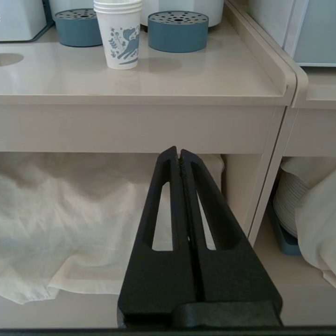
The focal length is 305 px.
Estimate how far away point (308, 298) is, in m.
0.771
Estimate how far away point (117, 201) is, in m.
0.705
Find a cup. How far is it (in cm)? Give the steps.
Position in the image: (119, 35)
Edges: (100, 34), (139, 34)
Span in the image = 139 - 100 = 39 px
Real span ≈ 6.1 cm
Depth = focal length · real span / span in the image = 305 · 6.1 / 39 = 47.7 cm
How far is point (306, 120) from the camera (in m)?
0.450
